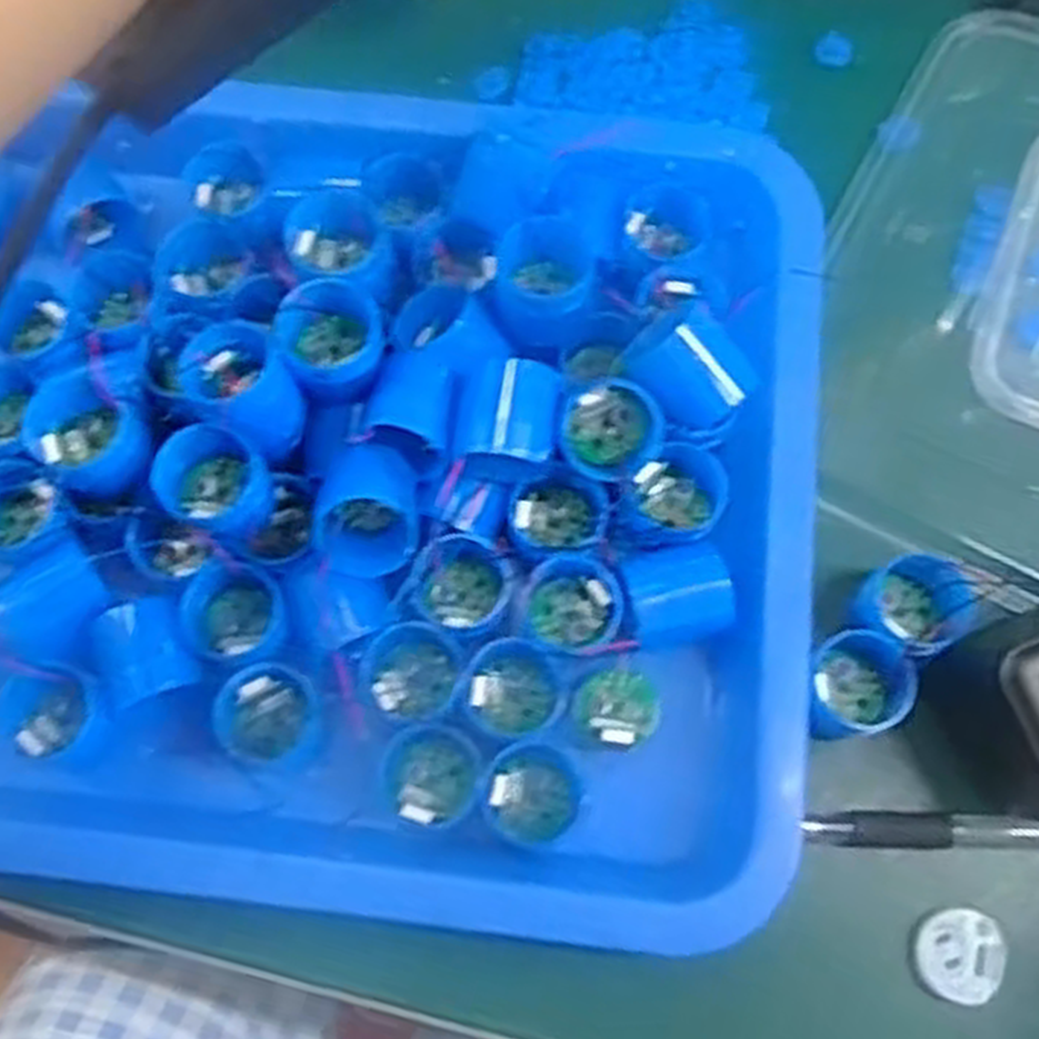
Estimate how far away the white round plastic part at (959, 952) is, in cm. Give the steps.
Endpoints: (960, 907), (960, 1008)
True size ≈ 3.0 cm
Apparent size = 1008 - 907 = 101 px
Focal length ≈ 1160 px
Distance = focal length · true size / apparent size = 1160 · 3.0 / 101 = 34.5 cm
